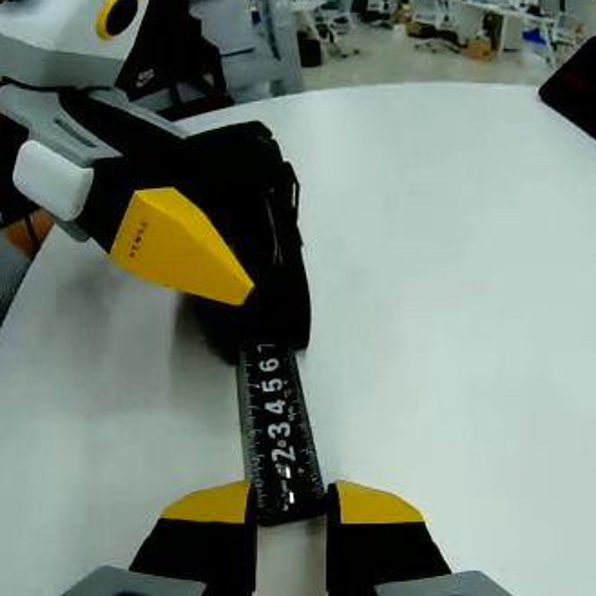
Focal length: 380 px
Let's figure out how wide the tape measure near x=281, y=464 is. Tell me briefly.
It's about 2.4 cm across.
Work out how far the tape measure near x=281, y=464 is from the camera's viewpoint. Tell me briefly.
Depth: 11.6 cm.
